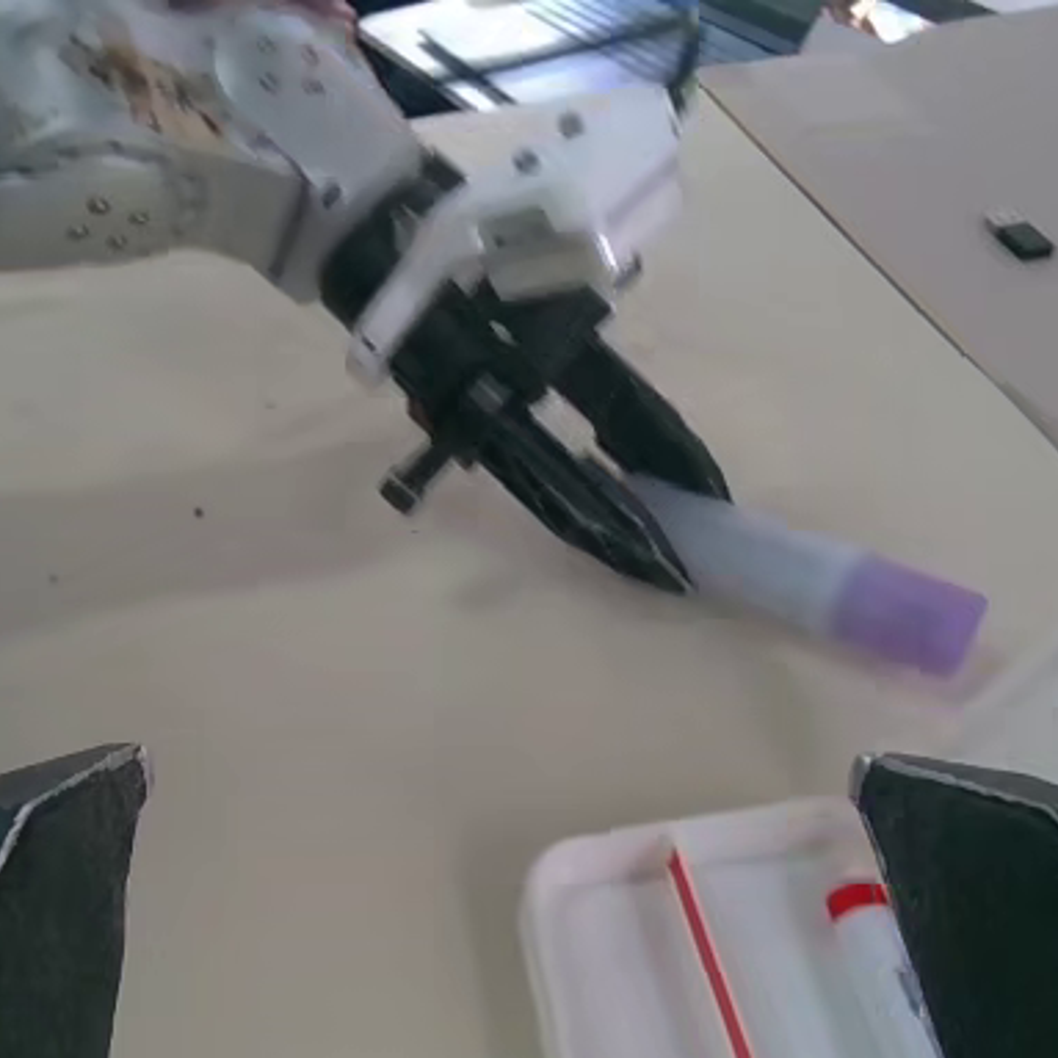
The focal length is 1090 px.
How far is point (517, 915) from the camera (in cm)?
25.8
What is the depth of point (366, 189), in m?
0.296
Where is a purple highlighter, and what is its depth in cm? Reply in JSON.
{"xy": [835, 592], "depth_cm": 30.2}
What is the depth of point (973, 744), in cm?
23.9
